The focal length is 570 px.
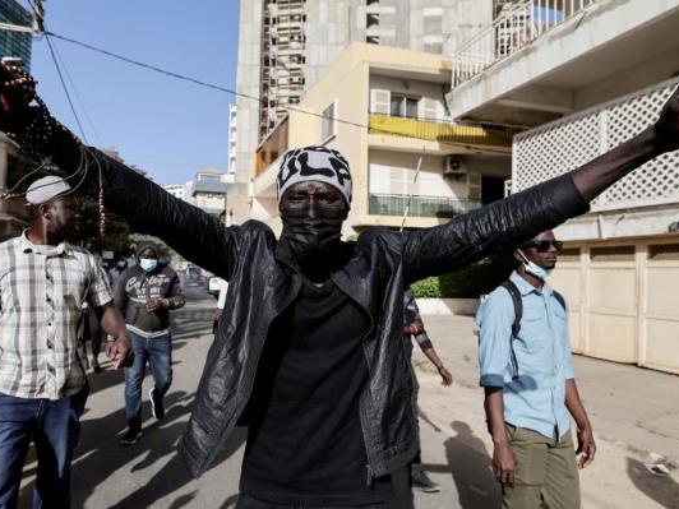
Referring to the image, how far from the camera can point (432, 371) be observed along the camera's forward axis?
960 centimetres

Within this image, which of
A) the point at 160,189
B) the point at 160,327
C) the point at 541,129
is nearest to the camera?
the point at 160,189

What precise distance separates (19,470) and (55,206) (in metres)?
1.35

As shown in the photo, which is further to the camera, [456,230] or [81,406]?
[81,406]

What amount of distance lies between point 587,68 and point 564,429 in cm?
1082

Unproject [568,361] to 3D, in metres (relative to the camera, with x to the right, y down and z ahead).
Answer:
(1.26, 0.59, 3.12)

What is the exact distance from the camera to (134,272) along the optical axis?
607cm

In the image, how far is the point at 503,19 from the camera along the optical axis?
12.9 metres

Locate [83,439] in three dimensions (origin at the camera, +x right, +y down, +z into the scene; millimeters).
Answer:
(-2451, 1773, 5460)

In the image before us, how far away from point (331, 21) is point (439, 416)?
43480mm

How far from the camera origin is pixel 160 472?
461cm

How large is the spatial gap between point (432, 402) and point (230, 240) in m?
5.99

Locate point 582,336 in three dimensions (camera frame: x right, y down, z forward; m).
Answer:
(4.76, 1.60, 11.07)

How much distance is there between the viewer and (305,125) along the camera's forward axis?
2913 cm

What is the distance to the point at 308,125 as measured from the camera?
2914cm

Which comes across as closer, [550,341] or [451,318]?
[550,341]

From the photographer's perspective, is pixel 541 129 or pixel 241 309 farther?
pixel 541 129

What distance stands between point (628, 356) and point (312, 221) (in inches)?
387

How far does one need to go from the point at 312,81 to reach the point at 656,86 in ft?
126

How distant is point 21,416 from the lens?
9.32 ft

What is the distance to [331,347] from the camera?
1849mm

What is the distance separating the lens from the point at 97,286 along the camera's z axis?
3361mm

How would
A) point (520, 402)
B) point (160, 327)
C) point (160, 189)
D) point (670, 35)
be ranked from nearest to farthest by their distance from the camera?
point (160, 189), point (520, 402), point (160, 327), point (670, 35)
